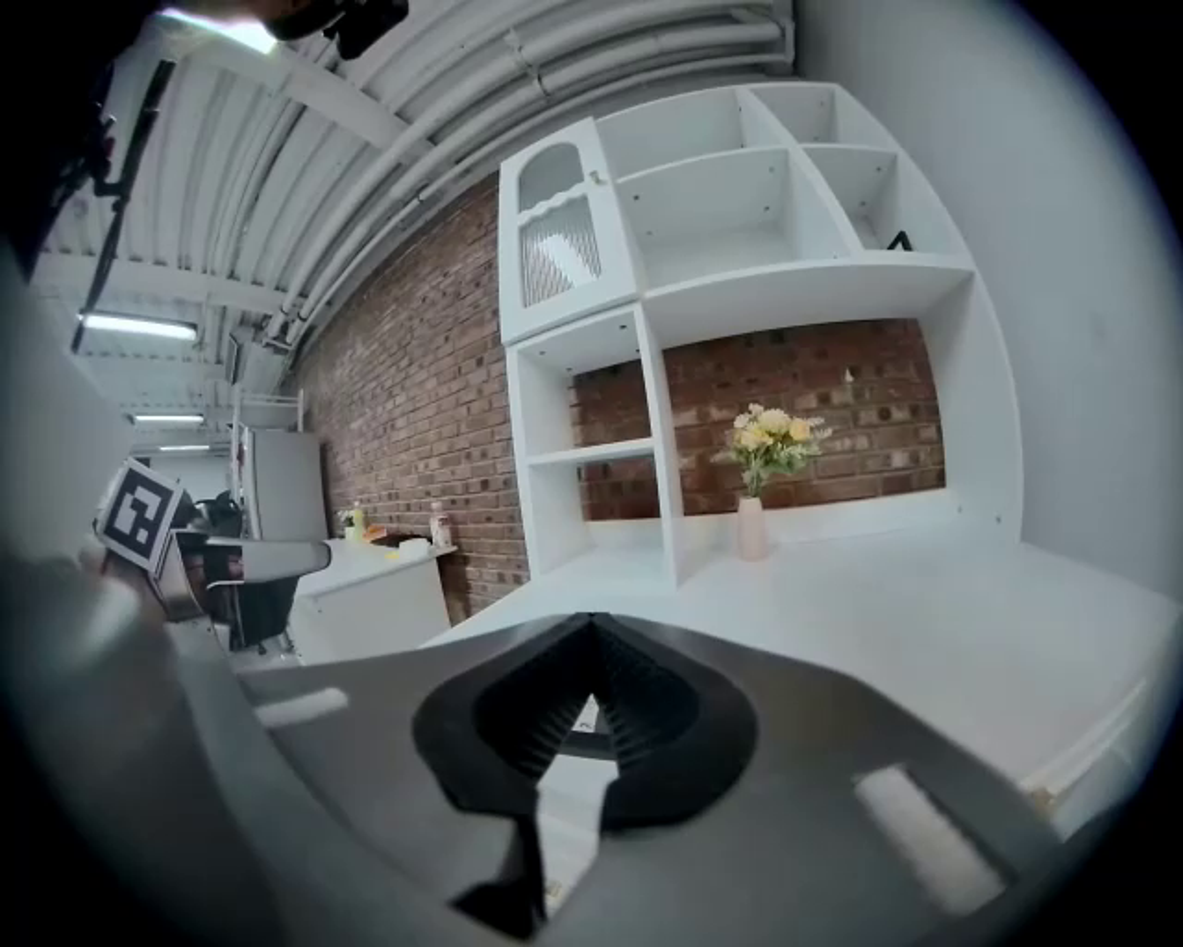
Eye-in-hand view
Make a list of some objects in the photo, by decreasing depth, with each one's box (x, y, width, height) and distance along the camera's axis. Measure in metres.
white cabinet: [506, 305, 176, 285]; 0.605 m
pink vase: [738, 498, 31, 62]; 0.487 m
yellow flower bouquet: [715, 403, 117, 95]; 0.455 m

